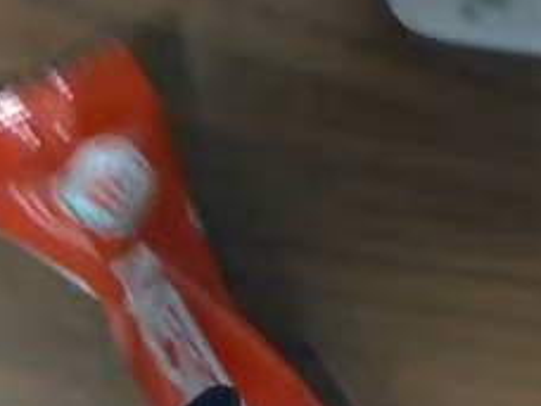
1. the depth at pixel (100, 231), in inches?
Looks like 5.3in.
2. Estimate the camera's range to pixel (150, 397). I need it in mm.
The camera is 141mm from pixel (150, 397).
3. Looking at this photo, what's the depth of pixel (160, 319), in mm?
It's roughly 137mm from the lens.
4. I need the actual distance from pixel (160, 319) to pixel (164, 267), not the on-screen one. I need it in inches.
Around 0.3in.
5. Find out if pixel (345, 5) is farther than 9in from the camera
No
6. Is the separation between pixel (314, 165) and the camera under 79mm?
No
